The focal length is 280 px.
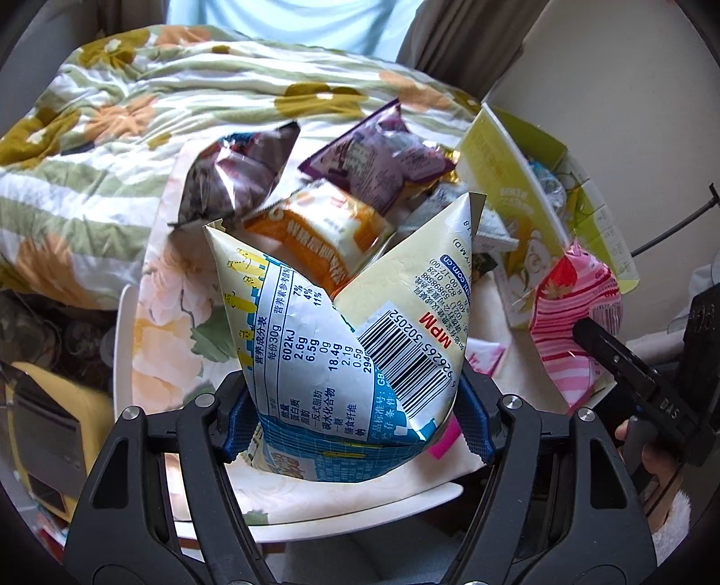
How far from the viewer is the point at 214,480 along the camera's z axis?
0.140 feet

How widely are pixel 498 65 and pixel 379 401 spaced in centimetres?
165.8

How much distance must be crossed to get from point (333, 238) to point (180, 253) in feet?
0.501

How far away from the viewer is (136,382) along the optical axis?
15.8cm

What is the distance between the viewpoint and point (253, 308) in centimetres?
7.2

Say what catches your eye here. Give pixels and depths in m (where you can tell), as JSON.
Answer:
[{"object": "floral cloth", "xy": [171, 315], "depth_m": 0.200}, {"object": "pink bag", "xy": [576, 311]}, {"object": "floral quilt", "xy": [135, 104]}, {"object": "box", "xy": [513, 198], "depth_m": 0.300}]

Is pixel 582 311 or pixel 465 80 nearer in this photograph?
pixel 582 311

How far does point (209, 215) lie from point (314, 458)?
0.662 ft

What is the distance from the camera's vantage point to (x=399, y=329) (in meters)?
0.083

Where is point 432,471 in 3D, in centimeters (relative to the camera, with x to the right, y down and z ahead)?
(6.7, 18.2, 20.8)

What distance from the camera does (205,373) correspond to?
19.2cm

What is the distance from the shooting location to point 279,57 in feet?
2.389

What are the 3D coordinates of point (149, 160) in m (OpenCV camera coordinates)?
(-0.493, -0.272, 0.461)

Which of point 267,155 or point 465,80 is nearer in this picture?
point 267,155

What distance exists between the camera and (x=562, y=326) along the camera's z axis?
16.6cm

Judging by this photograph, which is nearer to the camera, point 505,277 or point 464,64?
point 505,277

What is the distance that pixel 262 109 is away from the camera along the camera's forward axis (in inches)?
24.05

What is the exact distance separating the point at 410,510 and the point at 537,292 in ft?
0.699
